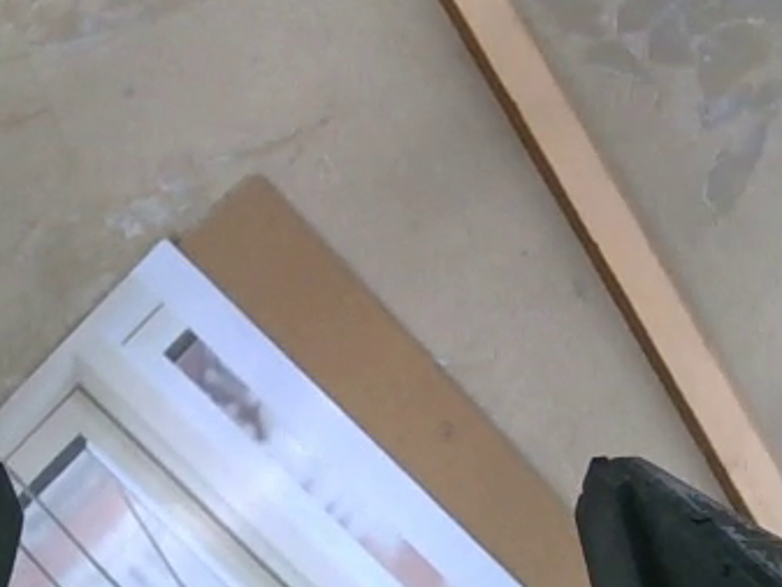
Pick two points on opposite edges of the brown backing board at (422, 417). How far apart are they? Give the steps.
True size ≈ 3.2 cm
Edges: (389, 452), (457, 383)
Size in the image = √((457 - 389)² + (452 - 383)²) = 97 px
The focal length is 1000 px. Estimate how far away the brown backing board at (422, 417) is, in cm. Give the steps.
Distance = focal length × true size / size in the image = 1000 × 3.2 / 97 = 33.0 cm
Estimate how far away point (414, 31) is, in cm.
33.6
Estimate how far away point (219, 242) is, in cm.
33.4
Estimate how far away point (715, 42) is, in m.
0.33
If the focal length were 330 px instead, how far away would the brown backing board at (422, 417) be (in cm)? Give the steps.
Distance = focal length × true size / size in the image = 330 × 3.2 / 97 = 10.9 cm
